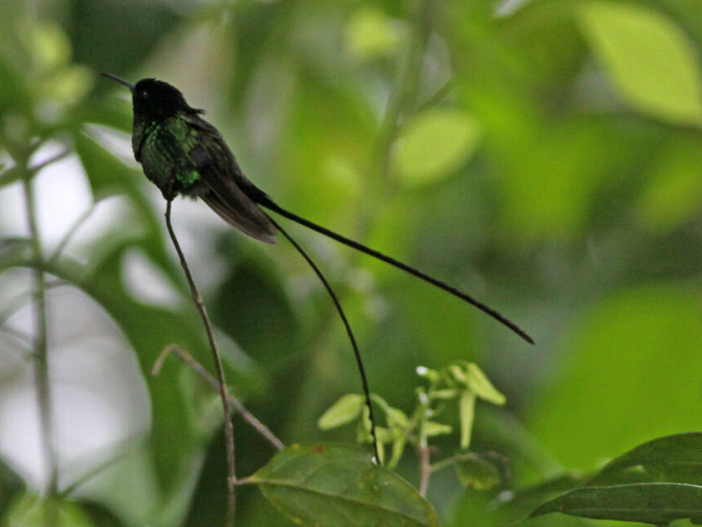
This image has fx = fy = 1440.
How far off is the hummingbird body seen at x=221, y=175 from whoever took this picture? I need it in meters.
0.534 m
